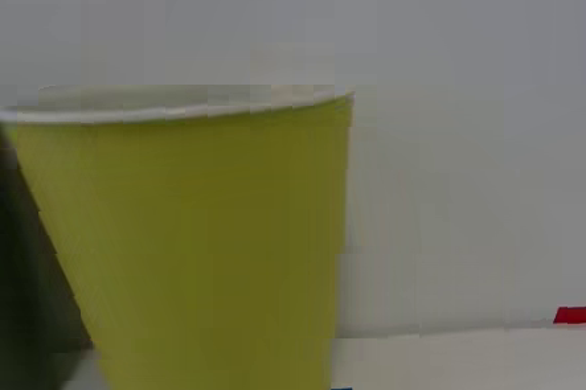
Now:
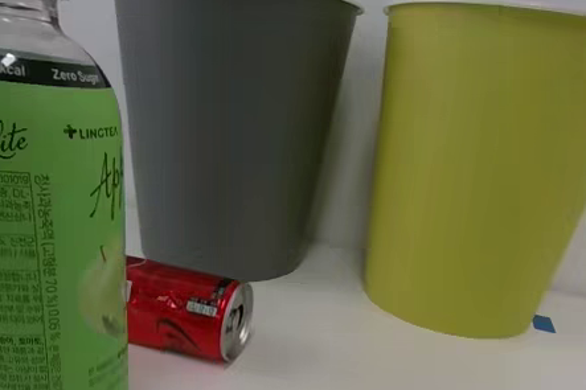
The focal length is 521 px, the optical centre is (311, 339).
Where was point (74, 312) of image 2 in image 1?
out of view
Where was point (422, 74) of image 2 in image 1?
[50, 206]
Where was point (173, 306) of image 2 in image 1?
out of view
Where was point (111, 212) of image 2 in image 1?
out of view
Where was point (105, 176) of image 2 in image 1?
out of view
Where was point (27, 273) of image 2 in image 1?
out of view
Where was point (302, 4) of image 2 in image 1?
out of view
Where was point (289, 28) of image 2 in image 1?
out of view
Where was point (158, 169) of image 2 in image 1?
out of view
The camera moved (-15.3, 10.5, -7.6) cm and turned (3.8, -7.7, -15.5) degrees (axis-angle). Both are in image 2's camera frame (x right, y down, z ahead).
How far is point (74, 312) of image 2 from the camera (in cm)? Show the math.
Same point in image 1: out of view, so can't triangulate
Estimated depth ≈ 18.8 cm
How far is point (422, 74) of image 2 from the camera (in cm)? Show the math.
Same point in image 1: (50, 206)
Lens distortion: small
Corrected for the turn = (50, 206) rotated by (-3.8, 7.7, 15.5) degrees = (172, 196)
Parallax in x = 172 − 422 = -250 px
Pixels from centre = 172 − 311 = -139 px
Depth = (focal length × move right − pixels from centre × move ahead) ÷ parallax = (521 × (-15.3) − (-139) × (-7.6)) ÷ (-250) = (-7971.3 − 1056.4) ÷ (-250) = -9027.7 ÷ (-250) = 36.1 cm
